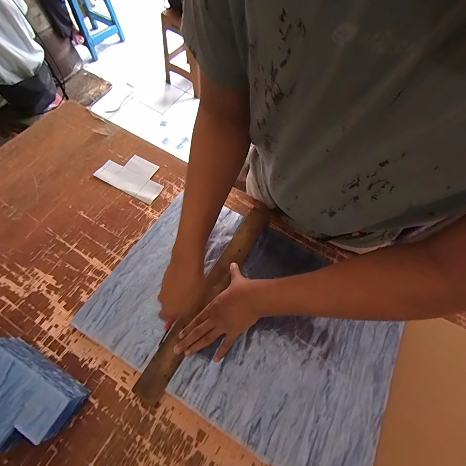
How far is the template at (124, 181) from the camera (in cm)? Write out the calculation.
Edge pixels: (105, 162), (161, 191)
True span ≈ 15.8 cm
Span in pixels = √((161 - 105)² + (191 - 162)²) = 63 px
Focal length ≈ 250 px
Distance = focal length × true span / span in pixels = 250 × 15.8 / 63 = 62.7 cm
